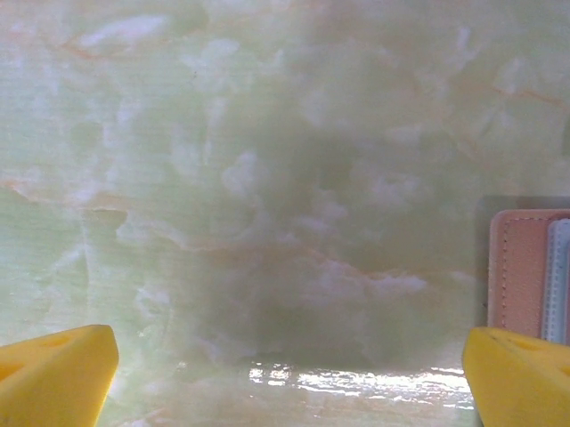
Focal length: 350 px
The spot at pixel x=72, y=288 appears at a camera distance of 0.12 metres.
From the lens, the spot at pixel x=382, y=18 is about 0.11 metres away.
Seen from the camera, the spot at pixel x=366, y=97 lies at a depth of 0.11 metres.
